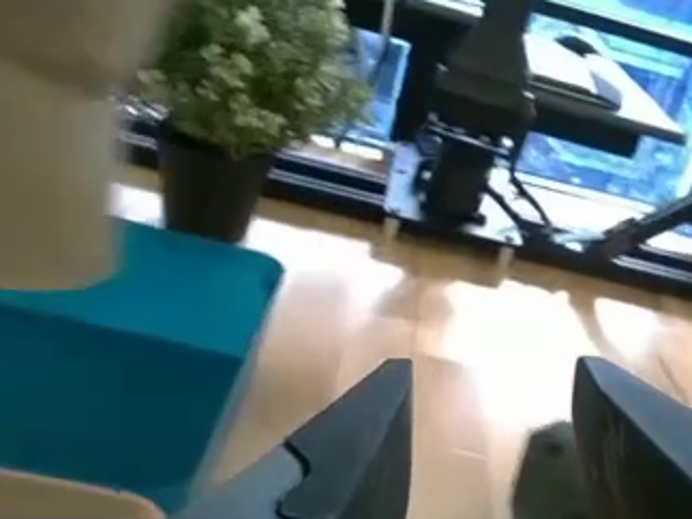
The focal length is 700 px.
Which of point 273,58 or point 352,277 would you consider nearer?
point 273,58

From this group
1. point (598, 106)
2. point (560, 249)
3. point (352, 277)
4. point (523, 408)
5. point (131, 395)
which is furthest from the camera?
point (598, 106)

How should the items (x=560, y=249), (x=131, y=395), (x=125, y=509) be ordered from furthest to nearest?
(x=560, y=249) > (x=131, y=395) > (x=125, y=509)

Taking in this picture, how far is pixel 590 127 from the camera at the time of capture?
1.044m

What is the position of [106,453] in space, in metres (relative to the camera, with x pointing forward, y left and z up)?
(0.340, 0.111, -0.091)

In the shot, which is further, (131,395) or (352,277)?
(352,277)

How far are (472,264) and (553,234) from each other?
0.326 feet

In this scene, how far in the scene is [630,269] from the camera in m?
0.641

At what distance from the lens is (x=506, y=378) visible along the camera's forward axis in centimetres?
46.0

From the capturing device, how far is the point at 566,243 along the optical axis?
64.6 cm

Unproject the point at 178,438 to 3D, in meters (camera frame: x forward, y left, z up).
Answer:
(0.357, 0.082, -0.090)

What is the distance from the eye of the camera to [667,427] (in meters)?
0.074

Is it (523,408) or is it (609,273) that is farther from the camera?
(609,273)

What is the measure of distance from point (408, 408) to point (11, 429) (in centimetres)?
30.6

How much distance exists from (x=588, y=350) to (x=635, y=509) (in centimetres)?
46.5

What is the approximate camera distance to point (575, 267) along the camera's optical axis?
0.649 meters

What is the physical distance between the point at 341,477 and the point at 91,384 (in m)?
0.344

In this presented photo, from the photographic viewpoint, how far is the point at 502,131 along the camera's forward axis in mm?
597

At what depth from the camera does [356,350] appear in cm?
45.8

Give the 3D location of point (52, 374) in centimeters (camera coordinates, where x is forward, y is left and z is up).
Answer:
(38.5, 15.2, -6.1)

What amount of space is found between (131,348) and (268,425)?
9.8 cm

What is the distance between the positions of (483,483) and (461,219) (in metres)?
0.320

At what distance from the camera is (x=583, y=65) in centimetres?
116.9
